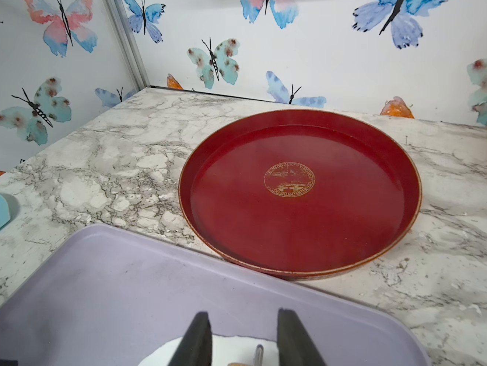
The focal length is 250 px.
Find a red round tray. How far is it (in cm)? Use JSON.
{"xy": [299, 189], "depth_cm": 33.3}
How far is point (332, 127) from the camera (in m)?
0.42
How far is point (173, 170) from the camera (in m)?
0.40
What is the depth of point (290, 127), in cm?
44.5
